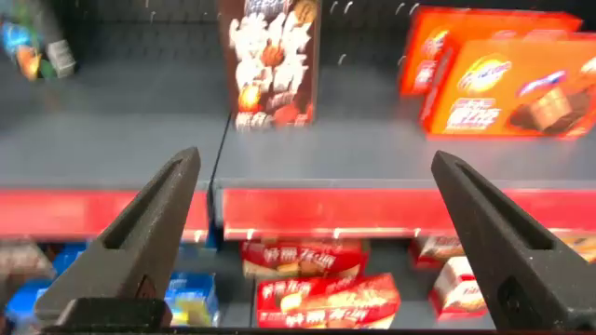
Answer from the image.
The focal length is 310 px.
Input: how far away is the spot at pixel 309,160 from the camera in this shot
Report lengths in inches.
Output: Roughly 11.0 in
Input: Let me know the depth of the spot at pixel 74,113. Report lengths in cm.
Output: Roughly 33.6 cm
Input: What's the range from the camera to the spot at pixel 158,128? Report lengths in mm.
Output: Roughly 315 mm
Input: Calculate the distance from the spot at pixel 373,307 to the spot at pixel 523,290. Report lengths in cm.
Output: Roughly 44.9 cm
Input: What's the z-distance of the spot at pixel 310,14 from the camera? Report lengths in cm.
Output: Roughly 25.9 cm
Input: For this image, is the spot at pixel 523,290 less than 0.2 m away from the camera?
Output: Yes
